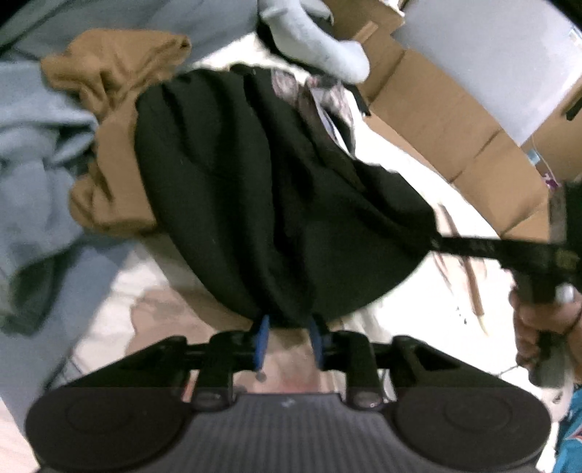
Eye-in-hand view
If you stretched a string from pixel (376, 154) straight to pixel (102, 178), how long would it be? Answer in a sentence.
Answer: Pixel (376, 154) and pixel (102, 178) sit about 45.6 cm from each other.
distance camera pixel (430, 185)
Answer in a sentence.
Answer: The z-distance from the camera to pixel (430, 185) is 50.8 cm.
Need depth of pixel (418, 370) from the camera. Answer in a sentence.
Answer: By my estimate, pixel (418, 370) is 6.9 cm from the camera.
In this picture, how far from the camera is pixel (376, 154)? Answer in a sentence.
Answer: The camera sees pixel (376, 154) at a depth of 47.4 cm.
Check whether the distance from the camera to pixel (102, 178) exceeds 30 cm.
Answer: no
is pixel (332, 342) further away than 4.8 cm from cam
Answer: yes
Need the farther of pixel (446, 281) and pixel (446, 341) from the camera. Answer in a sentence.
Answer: In terms of distance to the camera, between pixel (446, 281) and pixel (446, 341) the larger belongs to pixel (446, 281).
